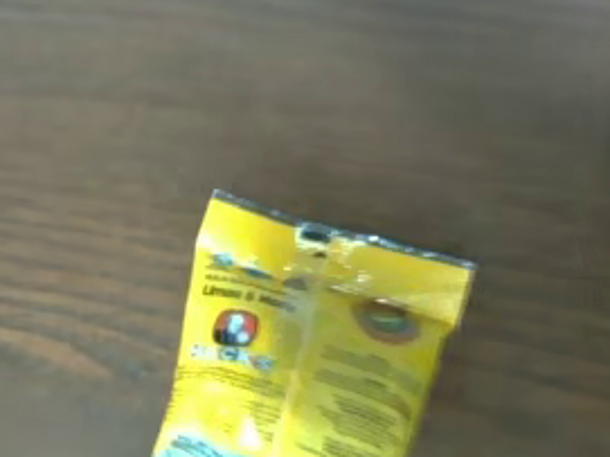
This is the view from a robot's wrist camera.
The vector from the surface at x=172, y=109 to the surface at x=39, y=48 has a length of 3.4 in.
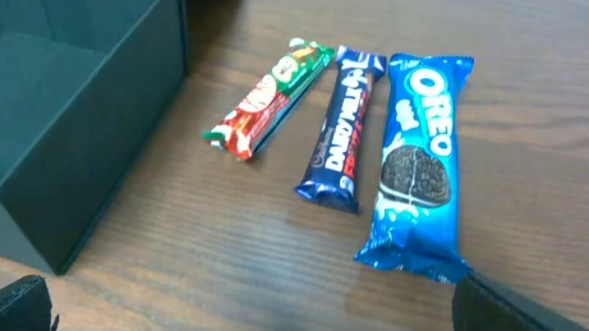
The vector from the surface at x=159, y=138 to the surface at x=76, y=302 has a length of 4.6 in.
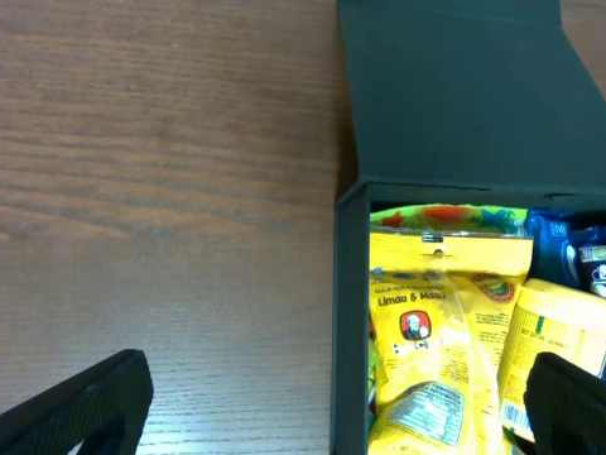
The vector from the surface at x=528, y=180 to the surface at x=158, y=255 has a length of 9.6 in.
